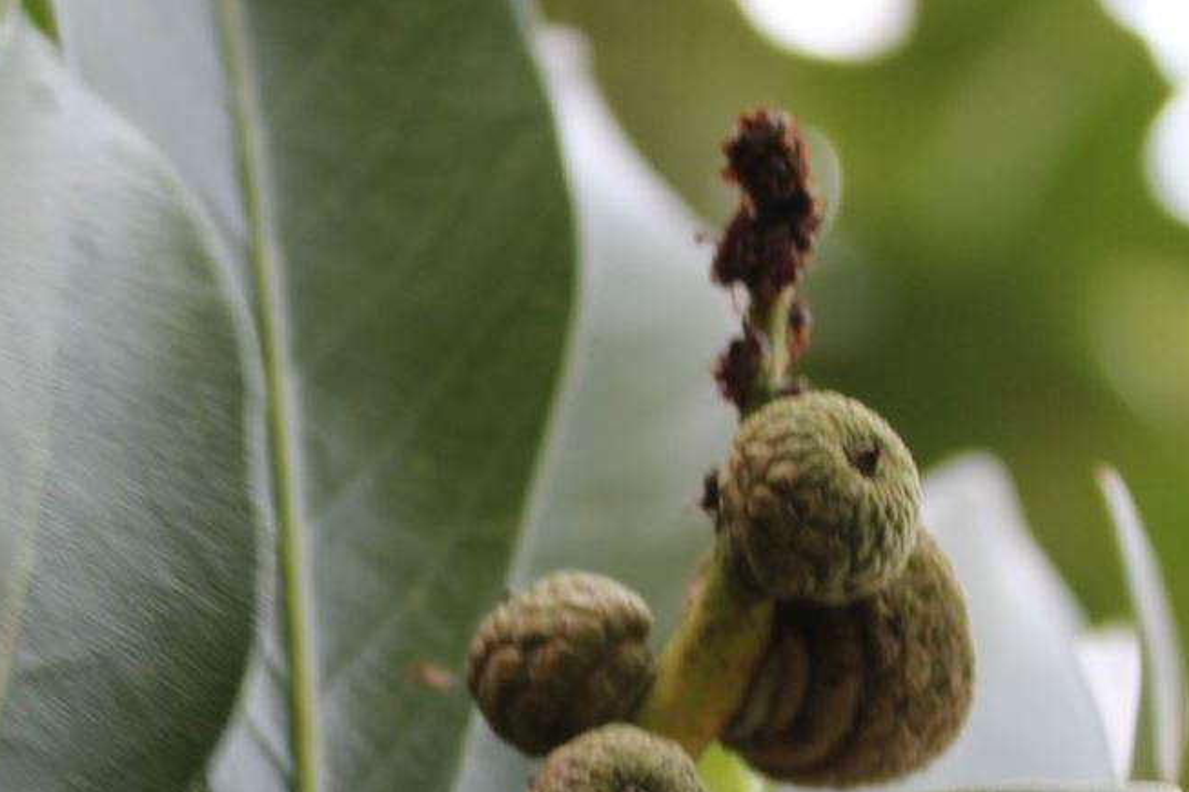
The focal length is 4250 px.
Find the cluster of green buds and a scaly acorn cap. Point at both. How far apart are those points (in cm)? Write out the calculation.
Cluster of green buds: pixel (741, 656), depth ~ 29.5 cm
Scaly acorn cap: pixel (862, 681), depth ~ 29.4 cm
Gap across the image ~ 0.8 cm
Depth gap = 29.5 - 29.4 = 0.1 cm
Straight-line distance = sqrt(gap across the image**2 + depth gap**2) = sqrt(0.8**2 + 0.1**2) = 0.8 cm
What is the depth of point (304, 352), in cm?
33.5
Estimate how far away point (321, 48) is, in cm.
34.6
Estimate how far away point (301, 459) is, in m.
0.328
